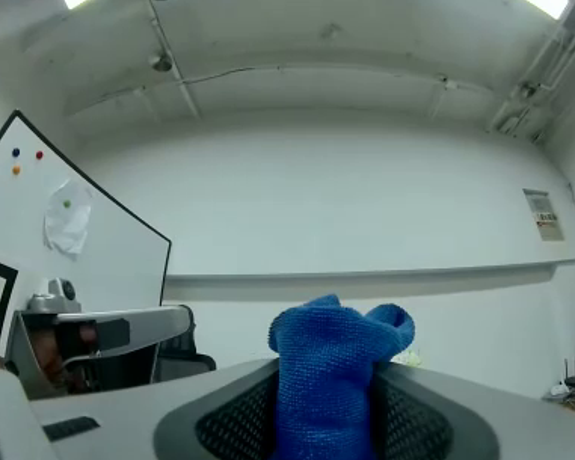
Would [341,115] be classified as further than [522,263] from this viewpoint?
Yes

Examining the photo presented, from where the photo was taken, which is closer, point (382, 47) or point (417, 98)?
point (382, 47)

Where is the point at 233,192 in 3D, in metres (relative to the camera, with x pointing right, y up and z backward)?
(-0.407, 0.282, -1.708)

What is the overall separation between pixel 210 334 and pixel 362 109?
2306 millimetres

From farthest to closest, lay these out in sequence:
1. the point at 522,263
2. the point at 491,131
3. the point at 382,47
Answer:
the point at 491,131 > the point at 382,47 > the point at 522,263

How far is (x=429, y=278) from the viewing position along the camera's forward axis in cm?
138.4

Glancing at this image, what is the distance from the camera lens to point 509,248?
123.1 centimetres

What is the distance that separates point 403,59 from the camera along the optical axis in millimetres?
1620

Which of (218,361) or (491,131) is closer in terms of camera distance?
(218,361)

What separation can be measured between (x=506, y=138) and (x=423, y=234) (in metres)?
1.83

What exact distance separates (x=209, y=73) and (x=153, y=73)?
58.7 cm

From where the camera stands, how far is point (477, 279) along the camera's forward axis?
4.308 ft

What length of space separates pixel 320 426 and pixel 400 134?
2208 mm

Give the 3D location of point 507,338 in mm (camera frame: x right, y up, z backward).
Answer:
(1605, -793, -1075)

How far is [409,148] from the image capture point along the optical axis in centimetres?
172.7

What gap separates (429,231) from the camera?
138.4 cm

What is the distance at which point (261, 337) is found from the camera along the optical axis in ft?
4.52

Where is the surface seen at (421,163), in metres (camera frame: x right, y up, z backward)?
(1.090, 0.578, -1.647)

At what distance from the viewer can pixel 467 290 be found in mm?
1295

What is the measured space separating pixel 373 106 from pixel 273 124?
0.96m

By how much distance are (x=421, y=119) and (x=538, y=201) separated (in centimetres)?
140.8

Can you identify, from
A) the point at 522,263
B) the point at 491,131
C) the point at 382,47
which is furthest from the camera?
the point at 491,131

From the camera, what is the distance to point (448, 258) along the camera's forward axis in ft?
4.20
